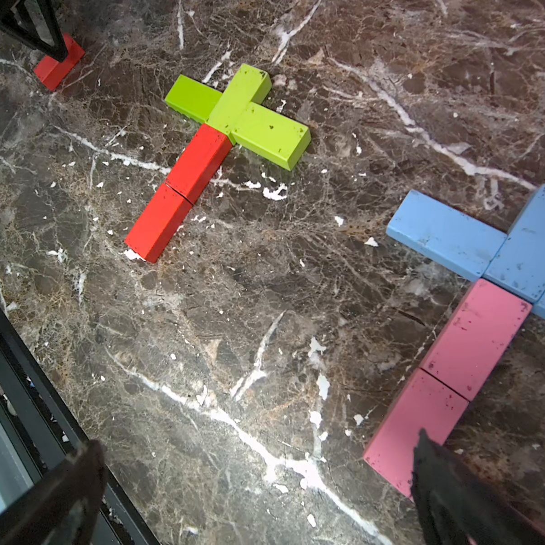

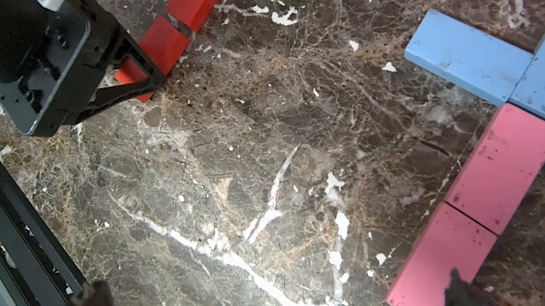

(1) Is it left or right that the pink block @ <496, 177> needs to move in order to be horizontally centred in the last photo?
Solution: left
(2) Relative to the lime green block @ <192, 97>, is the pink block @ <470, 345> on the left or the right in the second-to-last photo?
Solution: right
